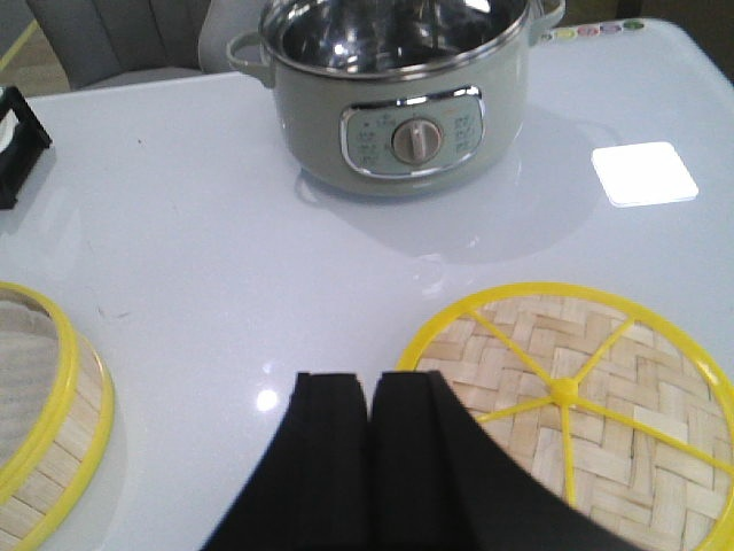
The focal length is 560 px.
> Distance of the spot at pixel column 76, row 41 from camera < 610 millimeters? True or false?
False
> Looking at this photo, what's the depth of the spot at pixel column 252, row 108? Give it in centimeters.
Roughly 69.4 centimeters
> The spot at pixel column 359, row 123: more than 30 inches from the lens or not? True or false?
False
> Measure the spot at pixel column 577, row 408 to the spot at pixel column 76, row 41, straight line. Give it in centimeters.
Roughly 140.2 centimeters
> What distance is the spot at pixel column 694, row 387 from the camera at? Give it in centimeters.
Roughly 36.3 centimeters
